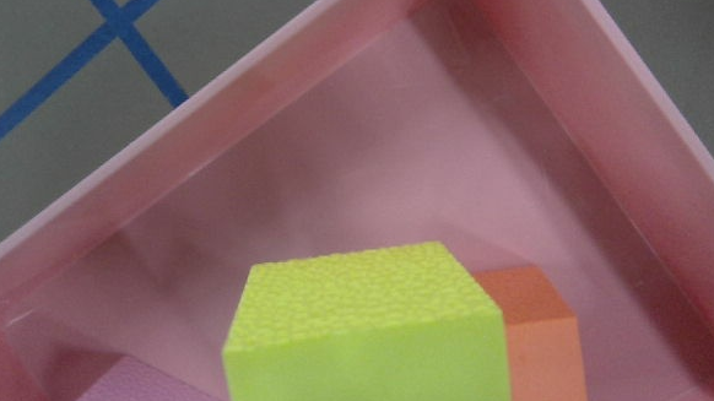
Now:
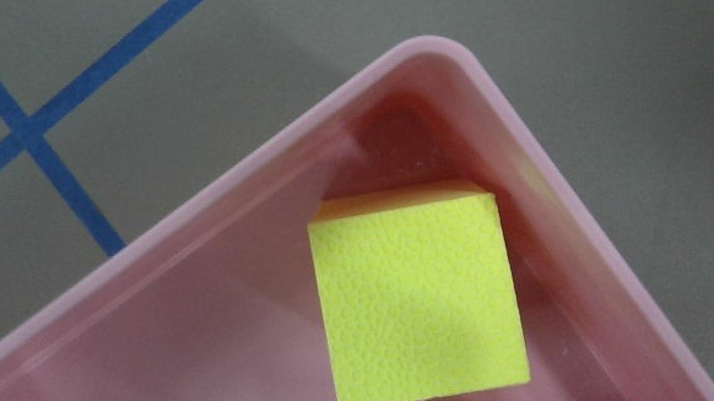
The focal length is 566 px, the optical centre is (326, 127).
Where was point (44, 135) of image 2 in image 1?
[134, 23]
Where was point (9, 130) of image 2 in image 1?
[103, 20]
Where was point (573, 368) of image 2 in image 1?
[606, 228]
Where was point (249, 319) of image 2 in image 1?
[314, 183]
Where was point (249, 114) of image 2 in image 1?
[315, 2]
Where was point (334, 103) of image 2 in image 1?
out of view
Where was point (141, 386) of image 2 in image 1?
[221, 241]
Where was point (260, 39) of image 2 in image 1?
out of view
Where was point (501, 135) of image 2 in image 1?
out of view
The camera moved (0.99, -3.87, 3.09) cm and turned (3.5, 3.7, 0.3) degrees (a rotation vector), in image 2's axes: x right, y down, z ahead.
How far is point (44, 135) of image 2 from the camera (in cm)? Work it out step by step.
Match in image 1: (134, 23)
Lens distortion: small
Corrected for the turn = (134, 23) rotated by (-3.5, -3.7, -0.3) degrees = (94, 57)
Disparity in y = 57 - 135 = -78 px
Pixels from centre = 57 - 127 = -70 px
Depth = (focal length × move down - pixels from centre × move ahead) / disparity = (566 × (-3.87) - (-70) × 3.09) / (-78) = (-2190.42 - (-216.3)) / (-78) = -1974.12 / (-78) = 25.3 cm
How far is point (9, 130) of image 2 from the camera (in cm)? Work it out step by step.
Match in image 1: (103, 20)
Lens distortion: small
Corrected for the turn = (103, 20) rotated by (-3.5, -3.7, -0.3) degrees = (62, 54)
Disparity in y = 54 - 130 = -76 px
Pixels from centre = 54 - 127 = -73 px
Depth = (focal length × move down - pixels from centre × move ahead) / disparity = (566 × (-3.87) - (-73) × 3.09) / (-76) = (-2190.42 - (-225.57)) / (-76) = -1964.85 / (-76) = 25.9 cm
